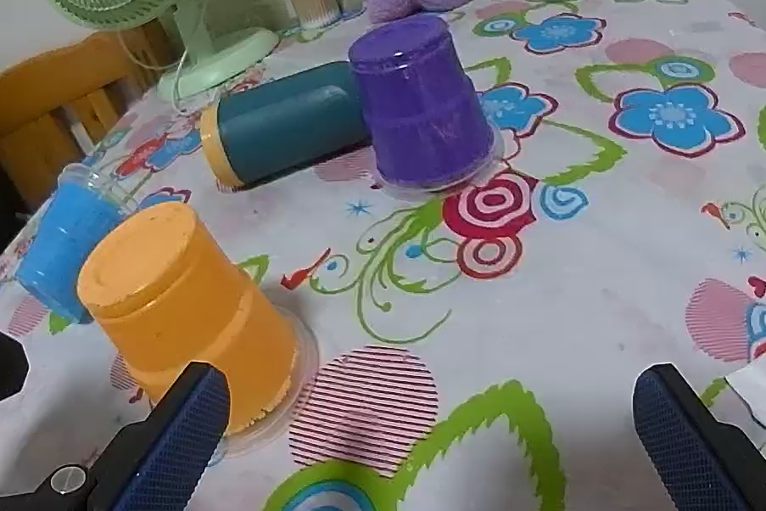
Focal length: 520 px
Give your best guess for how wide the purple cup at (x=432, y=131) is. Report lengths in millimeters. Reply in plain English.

The breadth of the purple cup at (x=432, y=131) is about 57 millimeters.

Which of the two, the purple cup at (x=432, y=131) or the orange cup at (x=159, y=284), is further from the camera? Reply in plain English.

Of the purple cup at (x=432, y=131) and the orange cup at (x=159, y=284), the camera is farther from the purple cup.

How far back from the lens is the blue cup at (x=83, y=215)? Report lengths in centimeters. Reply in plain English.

The estimated depth of the blue cup at (x=83, y=215) from the camera is 26.4 centimeters.

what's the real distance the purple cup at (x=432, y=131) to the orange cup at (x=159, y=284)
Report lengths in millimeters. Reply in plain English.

The distance separating the purple cup at (x=432, y=131) and the orange cup at (x=159, y=284) is roughly 153 millimeters.

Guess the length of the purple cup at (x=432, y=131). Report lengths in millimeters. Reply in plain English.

The span of the purple cup at (x=432, y=131) along its longest direction is 92 millimeters.

